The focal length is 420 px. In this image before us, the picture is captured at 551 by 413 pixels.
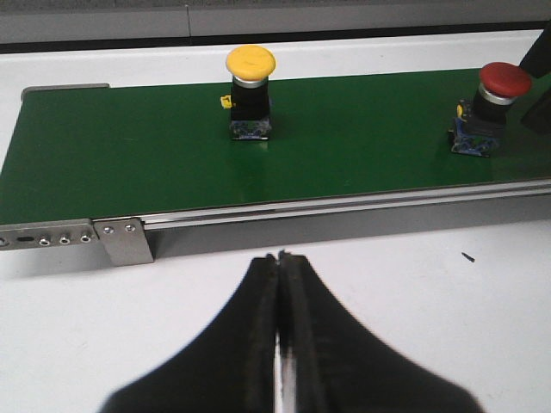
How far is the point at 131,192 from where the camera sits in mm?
332

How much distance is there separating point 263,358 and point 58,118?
1.218 ft

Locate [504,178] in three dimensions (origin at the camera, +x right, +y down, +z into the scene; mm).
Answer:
(193, -8, 359)

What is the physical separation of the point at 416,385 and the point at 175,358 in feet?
0.122

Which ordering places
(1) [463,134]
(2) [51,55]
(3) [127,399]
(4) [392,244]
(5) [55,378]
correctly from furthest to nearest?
(2) [51,55] > (4) [392,244] > (1) [463,134] > (5) [55,378] > (3) [127,399]

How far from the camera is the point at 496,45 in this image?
612 mm

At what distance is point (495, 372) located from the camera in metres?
0.333

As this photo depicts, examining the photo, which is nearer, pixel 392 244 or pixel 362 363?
pixel 362 363

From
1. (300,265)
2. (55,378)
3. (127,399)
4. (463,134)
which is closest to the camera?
(127,399)

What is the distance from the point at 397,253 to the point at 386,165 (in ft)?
0.290

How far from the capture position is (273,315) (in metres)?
0.093

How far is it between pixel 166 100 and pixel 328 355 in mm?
367

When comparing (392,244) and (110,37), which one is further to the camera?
(110,37)

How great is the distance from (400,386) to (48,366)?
33.4cm

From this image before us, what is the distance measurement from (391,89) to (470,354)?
252 mm

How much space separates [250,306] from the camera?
3.50 inches

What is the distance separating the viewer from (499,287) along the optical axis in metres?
0.378

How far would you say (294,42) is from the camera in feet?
1.931

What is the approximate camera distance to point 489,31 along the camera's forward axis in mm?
644

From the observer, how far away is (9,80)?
50.6cm

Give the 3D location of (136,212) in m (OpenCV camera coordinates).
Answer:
(-0.106, 0.019, 0.320)

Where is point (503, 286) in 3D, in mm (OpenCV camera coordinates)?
(202, 88, 379)

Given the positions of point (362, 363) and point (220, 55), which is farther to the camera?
point (220, 55)
